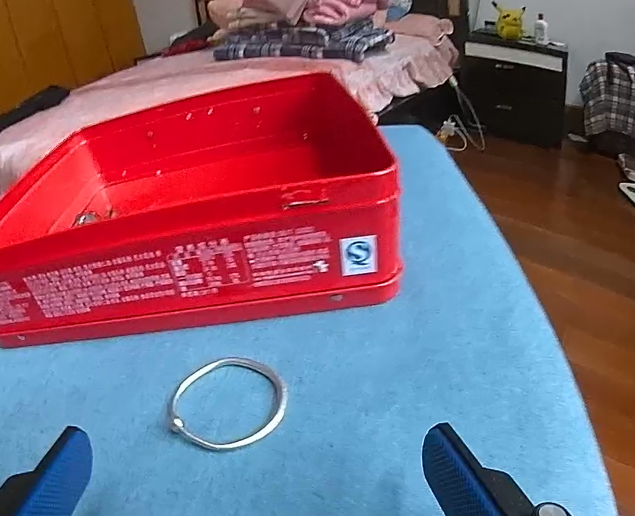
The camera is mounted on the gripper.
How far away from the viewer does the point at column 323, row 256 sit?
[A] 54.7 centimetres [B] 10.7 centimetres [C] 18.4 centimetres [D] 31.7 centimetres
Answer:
C
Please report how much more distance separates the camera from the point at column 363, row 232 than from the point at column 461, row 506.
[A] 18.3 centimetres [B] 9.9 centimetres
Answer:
B
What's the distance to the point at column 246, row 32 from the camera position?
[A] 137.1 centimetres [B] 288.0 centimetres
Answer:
A
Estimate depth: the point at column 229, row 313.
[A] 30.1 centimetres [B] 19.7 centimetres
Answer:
B
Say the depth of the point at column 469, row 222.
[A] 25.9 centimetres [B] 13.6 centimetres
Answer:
A
